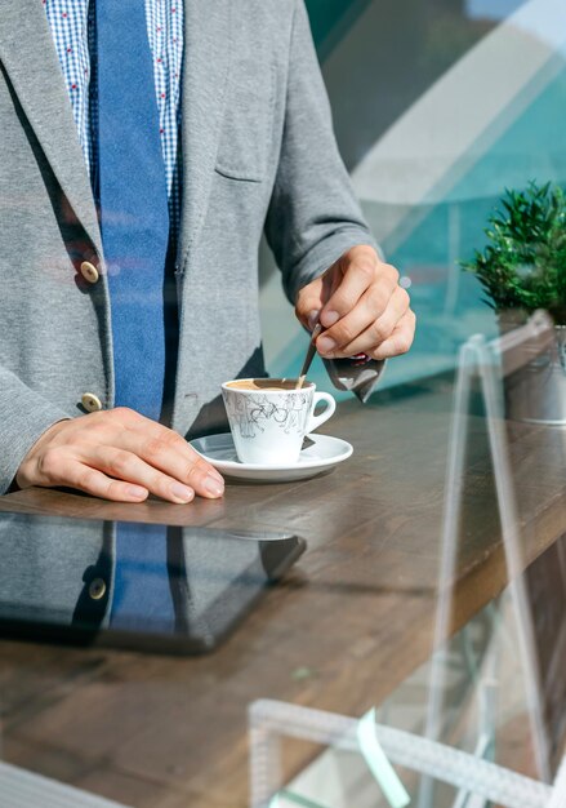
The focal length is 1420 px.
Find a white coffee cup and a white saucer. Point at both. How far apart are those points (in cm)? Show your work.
White coffee cup: at (272, 418), depth: about 123.0 cm
White saucer: at (273, 474), depth: about 122.5 cm
Offset across the image: about 4.8 cm
Depth offset = 123.0 - 122.5 = 0.5 cm
Distance = sqrt(offset across the image^2 + depth offset^2) = sqrt(4.8^2 + 0.5^2) = 4.8 cm
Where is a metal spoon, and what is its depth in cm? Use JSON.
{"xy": [308, 355], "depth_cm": 133.7}
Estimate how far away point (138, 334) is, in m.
1.503
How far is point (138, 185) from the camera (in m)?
1.494
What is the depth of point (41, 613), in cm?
93.7
